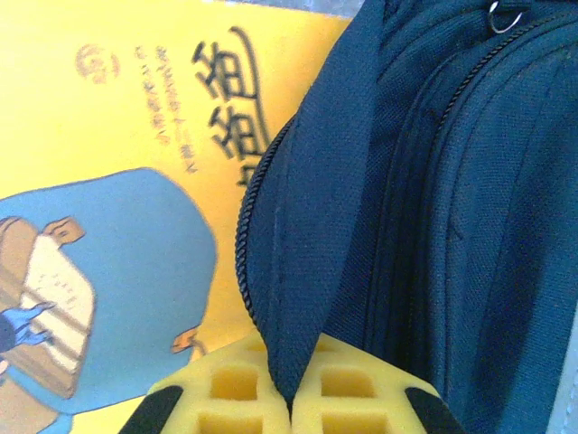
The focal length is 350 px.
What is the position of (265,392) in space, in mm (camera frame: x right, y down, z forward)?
(-5, 32, 62)

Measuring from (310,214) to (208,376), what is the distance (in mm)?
38

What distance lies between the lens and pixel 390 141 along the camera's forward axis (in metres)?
0.131

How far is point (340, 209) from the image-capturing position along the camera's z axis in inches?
2.97

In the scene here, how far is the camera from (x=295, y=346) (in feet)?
0.224

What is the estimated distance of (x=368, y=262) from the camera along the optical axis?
0.128 m

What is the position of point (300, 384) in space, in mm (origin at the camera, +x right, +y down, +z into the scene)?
(1, 31, 64)

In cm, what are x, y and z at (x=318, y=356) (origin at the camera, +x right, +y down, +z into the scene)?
(0.5, 3.0, 7.5)

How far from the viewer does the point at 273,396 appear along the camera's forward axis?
0.061 meters

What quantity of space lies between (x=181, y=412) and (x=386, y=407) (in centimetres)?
3.4

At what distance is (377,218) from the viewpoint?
5.06 inches

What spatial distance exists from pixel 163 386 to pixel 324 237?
0.135 ft

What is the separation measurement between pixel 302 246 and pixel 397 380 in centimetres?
3.1

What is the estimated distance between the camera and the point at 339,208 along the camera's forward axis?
0.247ft

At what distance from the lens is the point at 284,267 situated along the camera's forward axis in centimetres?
7.2

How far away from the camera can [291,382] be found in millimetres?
63

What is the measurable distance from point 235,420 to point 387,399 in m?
0.026

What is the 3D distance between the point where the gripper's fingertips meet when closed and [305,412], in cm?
3.7

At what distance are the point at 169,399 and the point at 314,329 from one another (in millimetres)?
29
